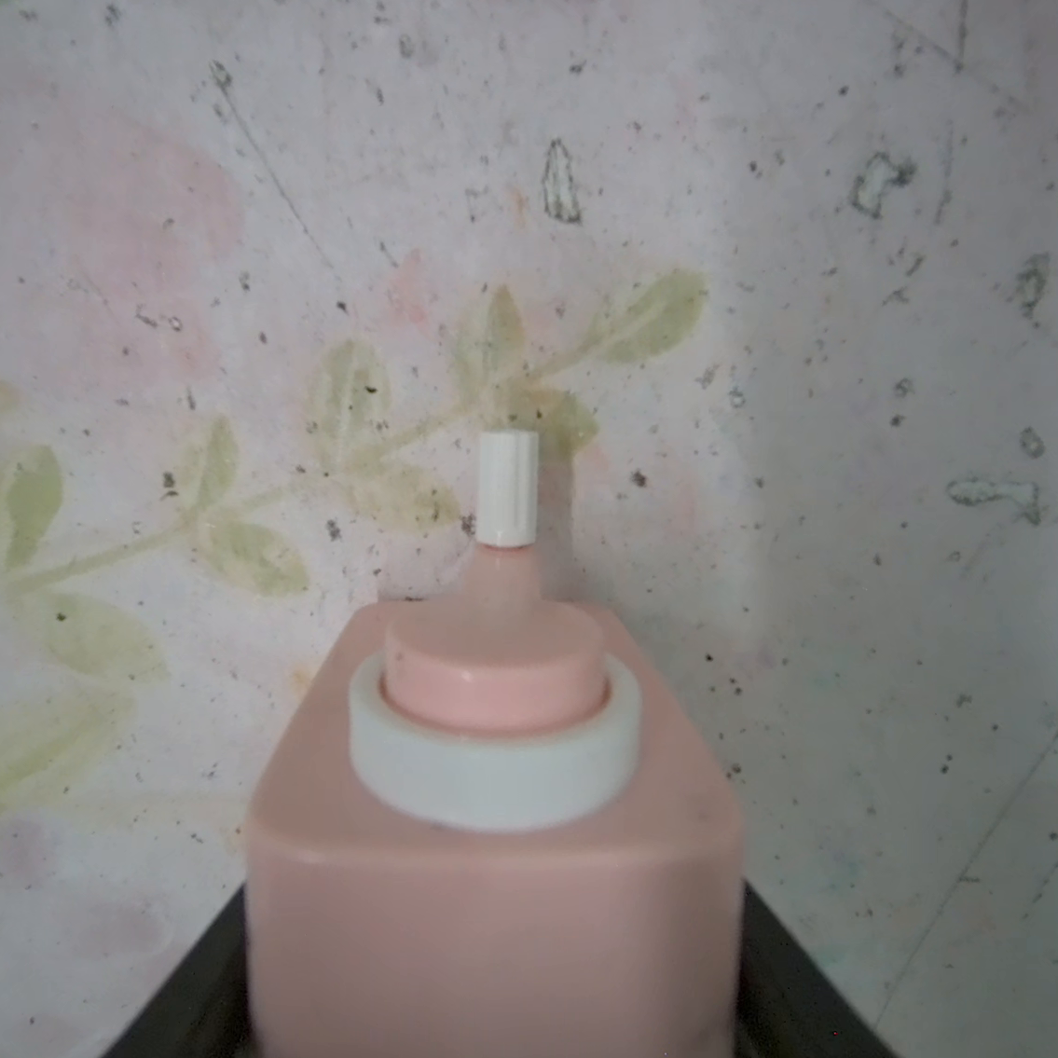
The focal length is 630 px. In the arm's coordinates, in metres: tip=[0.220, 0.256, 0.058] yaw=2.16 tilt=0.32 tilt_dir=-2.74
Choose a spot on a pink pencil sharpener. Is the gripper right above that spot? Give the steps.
Pink pencil sharpener: pixel (496, 899)
Where the gripper would land: (471, 724)
Gap right in the picture ≈ -0.002 m
Gap up in the picture ≈ 0.021 m, ignoring height (the point only appears below the landing spot because of the viewpoint)
Picture right, in the arm's axes = (cos(yaw), sin(yaw)) = (cos(2.16), sin(2.16)) = (-0.556, 0.831)
Picture up, in the arm's axes = (-sin(yaw), cos(yaw)) = (-0.831, -0.556)
Move = gap right × picture right + gap up × picture up = -0.002 × (-0.556, 0.831) + 0.021 × (-0.831, -0.556) = (-0.016, -0.013) m
Target = tip + move = (0.220, 0.256) + (-0.016, -0.013) = (0.204, 0.243) m
Length of the move = √((-0.016)² + (-0.013)²) = 0.021 m
Lined up (within 0.02 m)? 0.021 ≥ 0.02, so no
